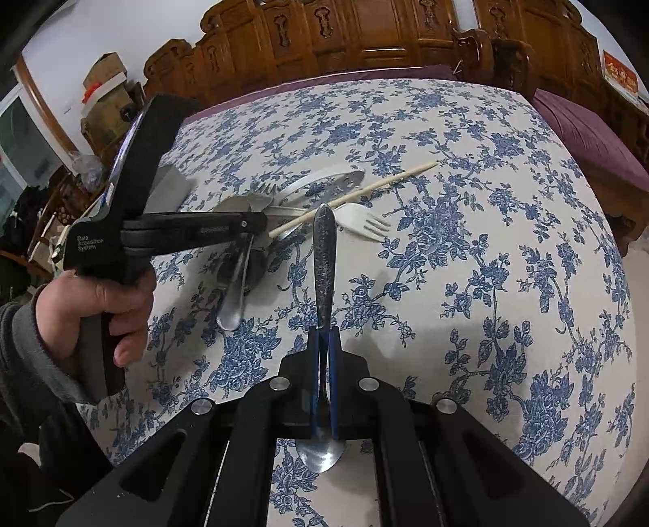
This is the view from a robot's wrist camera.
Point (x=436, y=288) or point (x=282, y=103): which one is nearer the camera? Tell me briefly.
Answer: I'd say point (x=436, y=288).
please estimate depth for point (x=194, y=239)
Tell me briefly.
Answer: 5.2 inches, roughly.
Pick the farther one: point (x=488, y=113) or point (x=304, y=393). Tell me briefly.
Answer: Point (x=488, y=113) is further away.
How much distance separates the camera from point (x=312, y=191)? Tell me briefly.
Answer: Looks like 10.3 inches.
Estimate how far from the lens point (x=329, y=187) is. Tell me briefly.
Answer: It's roughly 10.1 inches from the lens.
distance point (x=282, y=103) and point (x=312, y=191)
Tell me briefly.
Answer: I'd say 14.6 inches.
